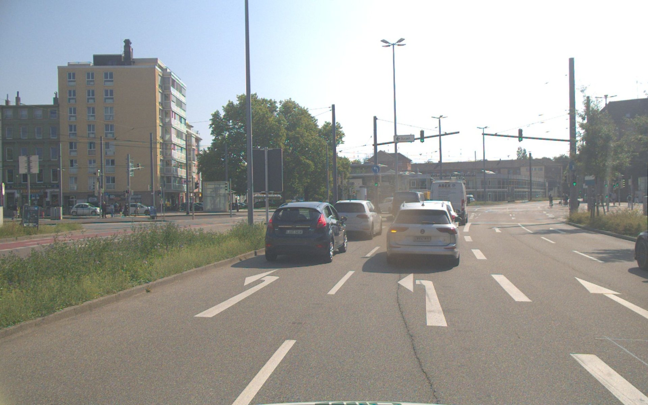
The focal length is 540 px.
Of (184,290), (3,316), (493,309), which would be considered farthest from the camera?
(184,290)

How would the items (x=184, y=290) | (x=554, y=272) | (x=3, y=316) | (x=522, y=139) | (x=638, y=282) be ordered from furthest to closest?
1. (x=522, y=139)
2. (x=554, y=272)
3. (x=638, y=282)
4. (x=184, y=290)
5. (x=3, y=316)

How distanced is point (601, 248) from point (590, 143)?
14649mm

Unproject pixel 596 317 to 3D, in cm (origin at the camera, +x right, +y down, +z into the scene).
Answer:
(355, 150, 726)

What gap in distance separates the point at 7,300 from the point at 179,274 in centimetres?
421

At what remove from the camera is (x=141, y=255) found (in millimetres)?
10199

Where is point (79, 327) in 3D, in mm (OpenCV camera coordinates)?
(-2951, 1448, 6428)

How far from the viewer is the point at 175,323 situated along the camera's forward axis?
6788 millimetres

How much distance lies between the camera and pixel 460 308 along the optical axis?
25.6ft

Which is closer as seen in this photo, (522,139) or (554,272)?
(554,272)

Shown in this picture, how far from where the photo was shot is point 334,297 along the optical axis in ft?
28.1

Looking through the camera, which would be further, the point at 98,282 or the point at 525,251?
the point at 525,251

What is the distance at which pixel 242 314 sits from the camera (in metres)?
7.36

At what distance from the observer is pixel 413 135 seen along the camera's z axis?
131 ft

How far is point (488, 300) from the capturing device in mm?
8468

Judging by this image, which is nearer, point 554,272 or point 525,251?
point 554,272

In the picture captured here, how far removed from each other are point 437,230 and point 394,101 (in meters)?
36.6

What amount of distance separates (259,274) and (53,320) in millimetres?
4934

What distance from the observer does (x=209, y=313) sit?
7362 mm

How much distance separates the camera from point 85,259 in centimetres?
1001

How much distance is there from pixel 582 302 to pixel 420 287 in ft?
8.64

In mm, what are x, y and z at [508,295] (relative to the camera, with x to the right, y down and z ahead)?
(2934, 1501, 8929)

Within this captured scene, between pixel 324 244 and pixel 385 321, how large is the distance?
5988mm
